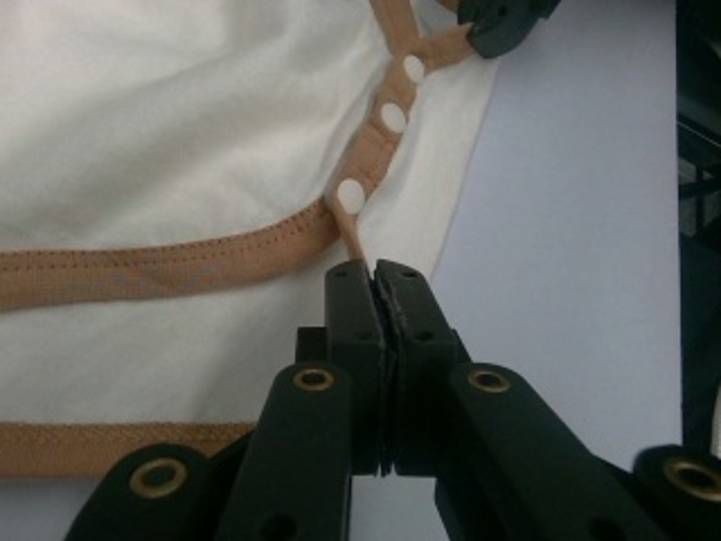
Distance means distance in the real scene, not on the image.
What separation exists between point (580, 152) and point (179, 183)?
0.467ft

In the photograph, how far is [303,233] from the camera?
11.9 cm

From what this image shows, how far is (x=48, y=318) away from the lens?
4.21 inches

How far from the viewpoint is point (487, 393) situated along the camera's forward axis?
70mm

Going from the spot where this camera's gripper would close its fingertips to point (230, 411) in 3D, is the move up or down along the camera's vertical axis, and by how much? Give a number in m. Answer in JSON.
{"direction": "down", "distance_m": 0.024}

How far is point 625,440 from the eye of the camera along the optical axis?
5.61 inches

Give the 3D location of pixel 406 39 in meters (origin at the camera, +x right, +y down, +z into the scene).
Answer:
(0.016, -0.080, 0.171)

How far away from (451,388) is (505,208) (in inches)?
4.10

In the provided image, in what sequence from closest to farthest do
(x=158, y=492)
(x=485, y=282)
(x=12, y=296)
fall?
(x=158, y=492) < (x=12, y=296) < (x=485, y=282)

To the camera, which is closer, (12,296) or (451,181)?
(12,296)

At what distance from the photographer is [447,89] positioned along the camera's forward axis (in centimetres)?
17.5

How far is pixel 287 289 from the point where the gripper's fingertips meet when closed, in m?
0.02

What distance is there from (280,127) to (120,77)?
0.155 feet

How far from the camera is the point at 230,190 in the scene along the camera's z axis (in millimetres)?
132

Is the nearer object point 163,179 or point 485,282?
point 163,179

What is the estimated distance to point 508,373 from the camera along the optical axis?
76 mm

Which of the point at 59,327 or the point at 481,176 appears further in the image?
the point at 481,176

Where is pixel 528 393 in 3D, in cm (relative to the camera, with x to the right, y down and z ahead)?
(2.4, 1.7, 7.1)

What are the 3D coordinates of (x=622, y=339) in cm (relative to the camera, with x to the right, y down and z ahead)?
(8.1, 2.1, 15.6)

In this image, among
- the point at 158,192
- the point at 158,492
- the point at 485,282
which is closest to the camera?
the point at 158,492

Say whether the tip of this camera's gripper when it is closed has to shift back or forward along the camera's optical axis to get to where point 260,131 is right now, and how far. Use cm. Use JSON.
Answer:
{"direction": "forward", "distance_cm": 2.9}

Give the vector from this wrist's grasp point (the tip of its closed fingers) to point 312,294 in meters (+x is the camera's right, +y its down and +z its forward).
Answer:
(-0.013, -0.002, 0.002)

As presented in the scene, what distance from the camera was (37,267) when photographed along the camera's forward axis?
0.11 metres

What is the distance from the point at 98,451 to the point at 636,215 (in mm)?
182

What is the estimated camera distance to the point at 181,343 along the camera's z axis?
0.11 meters

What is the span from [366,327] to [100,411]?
6.6 cm

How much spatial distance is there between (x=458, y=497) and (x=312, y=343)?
0.04m
